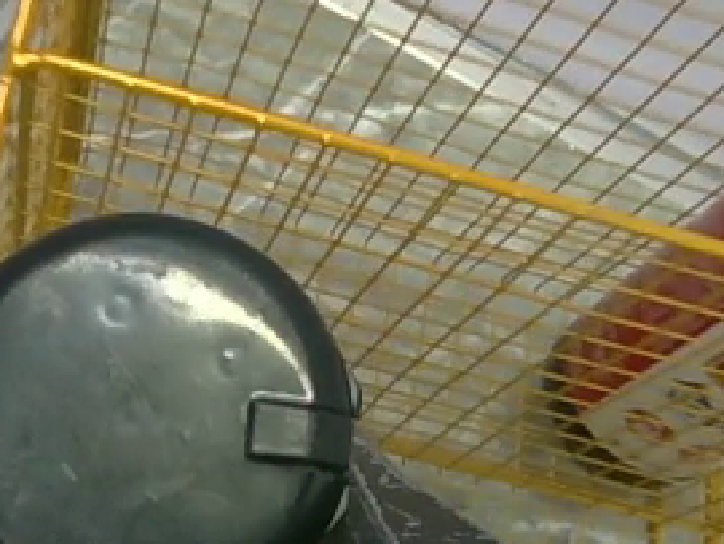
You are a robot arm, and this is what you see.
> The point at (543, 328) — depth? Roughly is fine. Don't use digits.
Forty-four centimetres
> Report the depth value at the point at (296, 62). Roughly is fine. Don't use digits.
Forty-three centimetres
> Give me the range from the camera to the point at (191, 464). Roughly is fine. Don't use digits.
Ten centimetres
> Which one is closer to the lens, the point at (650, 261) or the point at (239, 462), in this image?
The point at (239, 462)
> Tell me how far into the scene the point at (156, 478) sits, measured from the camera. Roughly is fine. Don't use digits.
Ten centimetres
